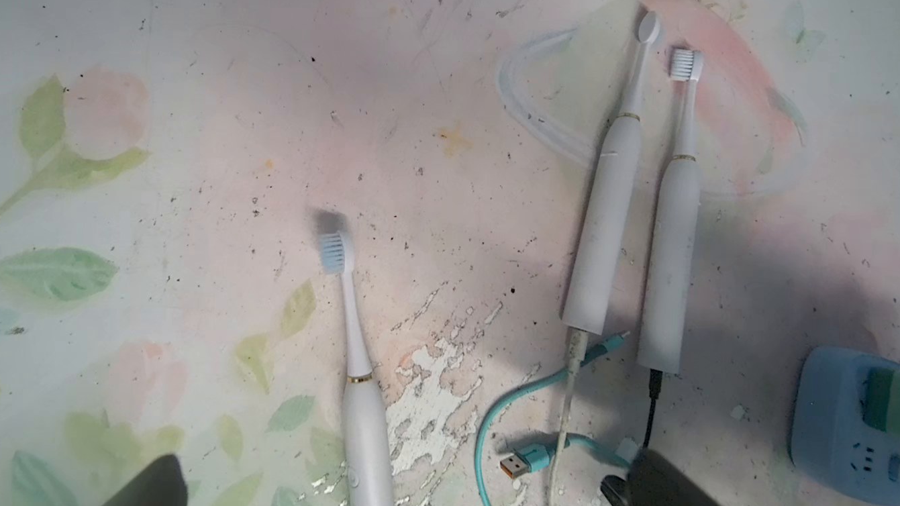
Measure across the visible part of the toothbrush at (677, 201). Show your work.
Actual size ≈ 22.2 cm
Edges: (656, 380), (695, 51)
Size in the image = √((695 - 656)² + (380 - 51)²) = 331 px
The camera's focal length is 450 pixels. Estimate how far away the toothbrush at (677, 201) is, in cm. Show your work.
Depth = focal length × actual size / size in the image = 450 × 22.2 / 331 = 30.2 cm
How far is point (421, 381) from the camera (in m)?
0.270
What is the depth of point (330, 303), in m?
0.259
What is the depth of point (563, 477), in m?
0.292
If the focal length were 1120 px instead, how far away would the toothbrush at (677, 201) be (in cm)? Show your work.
Depth = focal length × actual size / size in the image = 1120 × 22.2 / 331 = 75.1 cm
